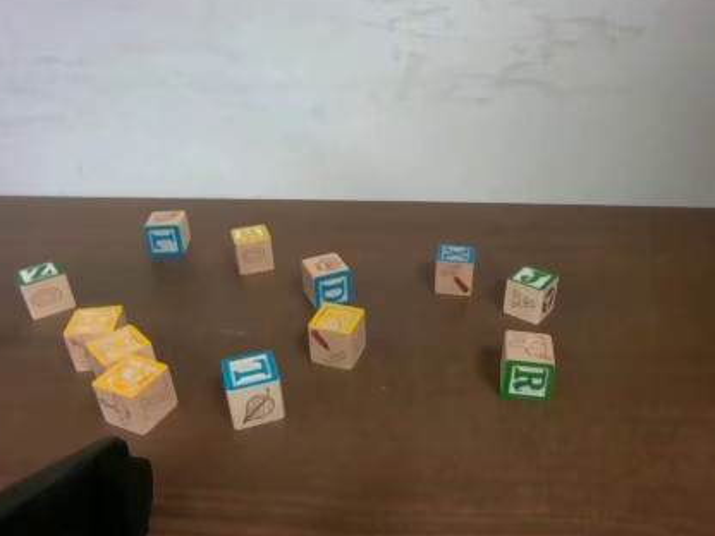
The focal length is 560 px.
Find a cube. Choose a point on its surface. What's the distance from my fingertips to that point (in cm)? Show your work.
Where the fingertips would meet: pixel (406, 472), depth ≈ 9.5 cm
Cube: pixel (250, 371), depth ≈ 32.4 cm
Ahead = object depth - fingertip depth = 32.4 - 9.5 = 22.9 cm
Right of the fingertips ≈ -9.1 cm
Down from the fingertips ≈ 2.6 cm
Total distance = √(ahead² + right² + down²) = √(22.9² + (-9.1)² + 2.6²) = 24.8 cm
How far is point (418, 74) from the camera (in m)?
0.562
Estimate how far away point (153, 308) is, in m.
0.436
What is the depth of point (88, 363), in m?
0.367
